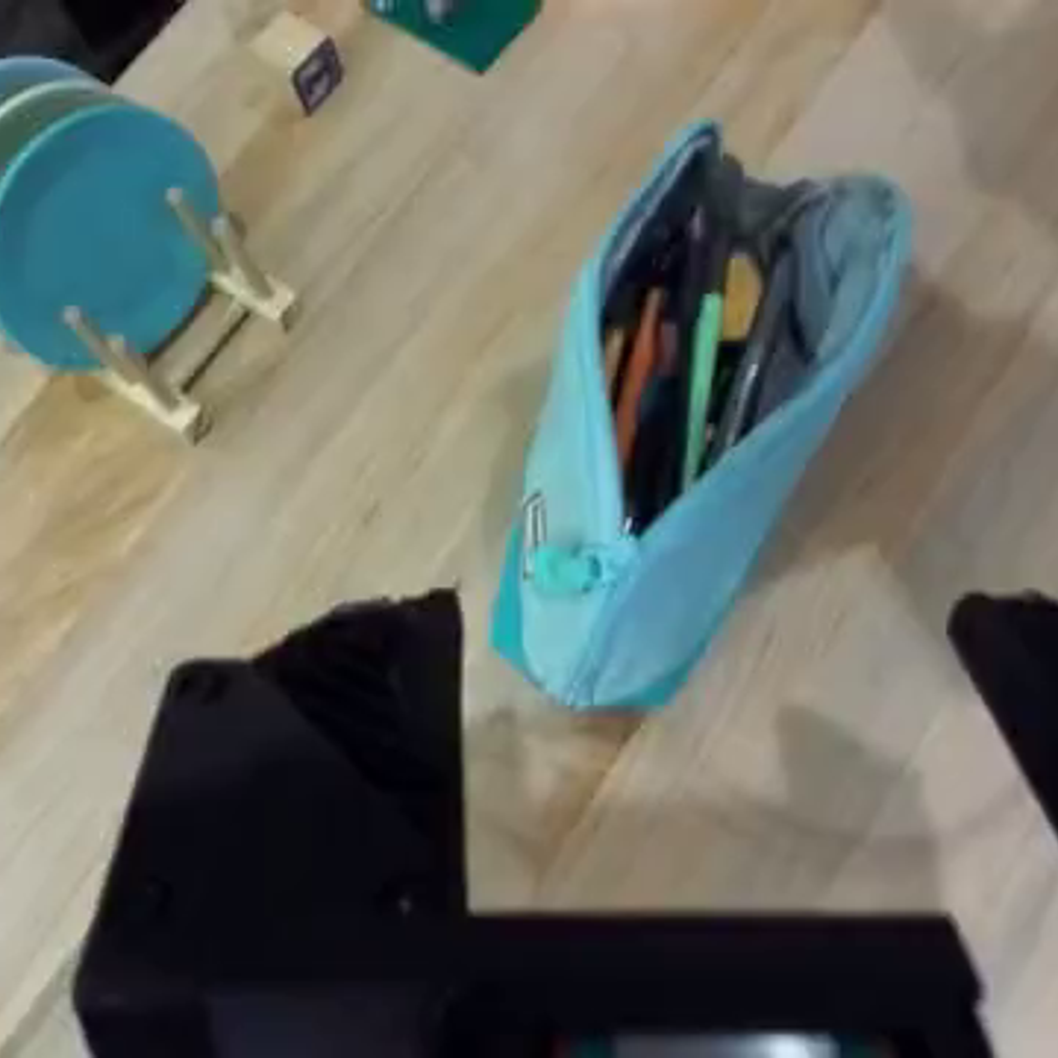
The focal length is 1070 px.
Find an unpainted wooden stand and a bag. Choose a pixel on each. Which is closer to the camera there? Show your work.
Unpainted wooden stand: pixel (257, 295), depth ≈ 48.7 cm
Bag: pixel (615, 598), depth ≈ 35.4 cm
Comparison: 35.4 < 48.7
Closer to the camera: bag
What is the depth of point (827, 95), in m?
0.503
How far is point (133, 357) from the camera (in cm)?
43.5
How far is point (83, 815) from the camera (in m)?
0.443
